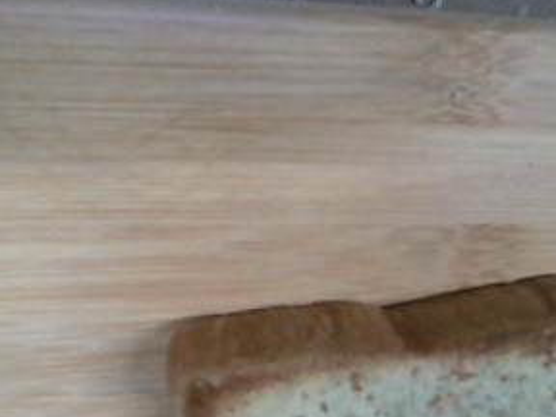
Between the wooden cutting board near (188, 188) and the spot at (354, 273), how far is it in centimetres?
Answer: approx. 3.5 cm
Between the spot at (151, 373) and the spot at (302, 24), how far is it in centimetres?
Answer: approx. 6.9 cm
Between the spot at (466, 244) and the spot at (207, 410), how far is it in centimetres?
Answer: approx. 5.9 cm
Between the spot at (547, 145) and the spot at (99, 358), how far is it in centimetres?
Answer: approx. 9.2 cm
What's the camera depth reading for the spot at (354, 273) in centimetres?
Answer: approx. 14.1 cm
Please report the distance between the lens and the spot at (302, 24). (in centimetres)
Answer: approx. 12.5 cm
